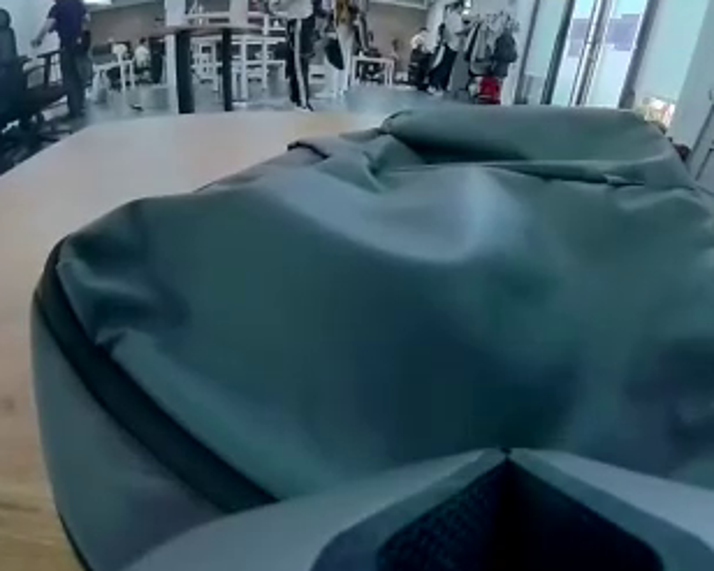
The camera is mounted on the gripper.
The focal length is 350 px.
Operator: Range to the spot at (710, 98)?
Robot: 1.38 metres
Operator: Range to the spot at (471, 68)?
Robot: 4.91 metres
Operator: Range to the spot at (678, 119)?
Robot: 1.76 metres
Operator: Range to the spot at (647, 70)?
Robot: 2.25 metres
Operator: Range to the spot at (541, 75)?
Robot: 4.04 metres
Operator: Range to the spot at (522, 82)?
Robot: 4.54 metres
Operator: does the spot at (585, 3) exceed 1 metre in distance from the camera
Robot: yes
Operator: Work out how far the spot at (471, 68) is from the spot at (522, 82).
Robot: 0.88 metres
